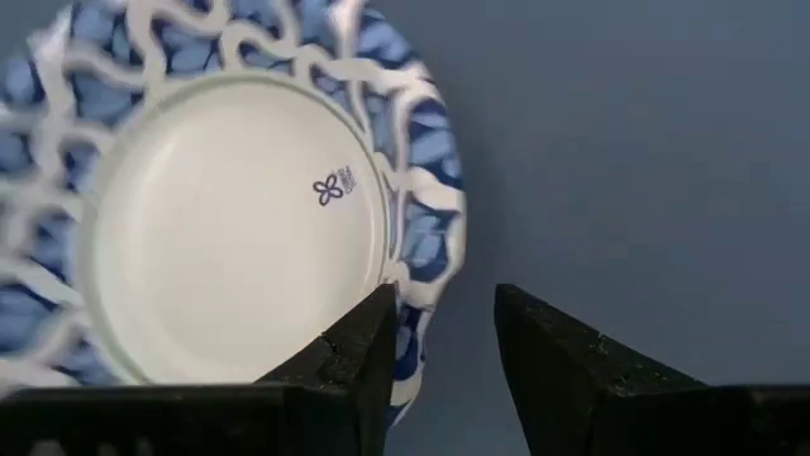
Operator: need the TCP aimed at the white blue-rimmed bowl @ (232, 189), camera frame up or down?
Robot: Up
Operator: Is the white blue-rimmed bowl to the gripper's left or to its right?
Robot: Left
Operator: Where along the depth axis is the white blue-rimmed bowl, counting from the camera? No need to be exact. Write numbers in words.
Robot: One hundred fifty-nine millimetres
